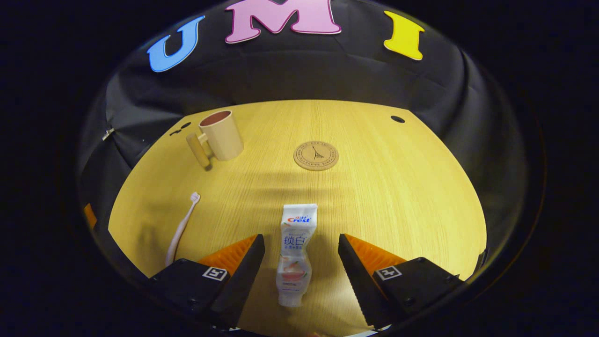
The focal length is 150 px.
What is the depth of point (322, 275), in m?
0.149
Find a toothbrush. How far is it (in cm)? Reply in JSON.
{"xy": [194, 198], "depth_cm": 23.3}
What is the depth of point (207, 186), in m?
0.265
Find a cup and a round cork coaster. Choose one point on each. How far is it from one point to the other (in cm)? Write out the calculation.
Cup: at (217, 125), depth ≈ 24.9 cm
Round cork coaster: at (315, 155), depth ≈ 31.2 cm
Offset across the image ≈ 20.3 cm
Depth offset = 31.2 - 24.9 = 6.3 cm
Straight-line distance = √(offset across the image² + depth offset²) = √(20.3² + 6.3²) = 21.3 cm
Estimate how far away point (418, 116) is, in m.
0.489
